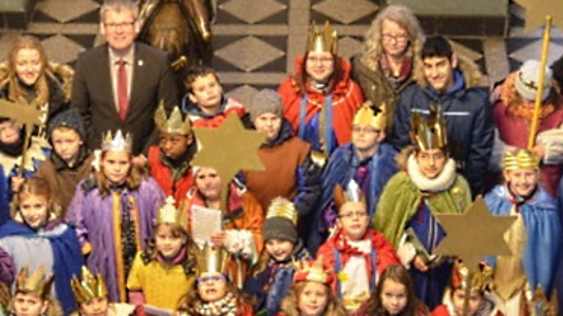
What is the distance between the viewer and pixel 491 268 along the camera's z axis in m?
8.22

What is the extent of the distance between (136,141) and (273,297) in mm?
1629

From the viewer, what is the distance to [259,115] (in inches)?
341

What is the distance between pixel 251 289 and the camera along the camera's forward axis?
8372 mm

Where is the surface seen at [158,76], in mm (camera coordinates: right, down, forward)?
(-652, -432, 9322)

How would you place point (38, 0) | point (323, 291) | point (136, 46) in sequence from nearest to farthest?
1. point (323, 291)
2. point (136, 46)
3. point (38, 0)

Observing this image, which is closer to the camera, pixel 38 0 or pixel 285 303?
pixel 285 303

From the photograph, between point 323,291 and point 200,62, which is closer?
point 323,291

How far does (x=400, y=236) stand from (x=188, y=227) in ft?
3.36

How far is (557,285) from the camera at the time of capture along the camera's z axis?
8.41 meters

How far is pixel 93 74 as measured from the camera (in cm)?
924

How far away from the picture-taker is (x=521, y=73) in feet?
29.9

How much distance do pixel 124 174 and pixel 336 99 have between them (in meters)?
1.27

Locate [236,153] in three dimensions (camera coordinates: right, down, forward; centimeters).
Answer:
(-20, -2, 799)

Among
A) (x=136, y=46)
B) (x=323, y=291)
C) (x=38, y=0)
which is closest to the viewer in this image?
(x=323, y=291)

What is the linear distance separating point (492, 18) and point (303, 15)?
4.62ft

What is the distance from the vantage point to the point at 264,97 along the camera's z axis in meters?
8.71

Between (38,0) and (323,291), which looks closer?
(323,291)

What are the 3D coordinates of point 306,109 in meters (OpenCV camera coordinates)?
(0.13, -0.25, 9.10)

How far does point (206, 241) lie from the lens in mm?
8446

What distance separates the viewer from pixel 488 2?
40.8ft

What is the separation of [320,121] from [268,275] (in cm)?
112

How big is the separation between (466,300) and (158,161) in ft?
6.03
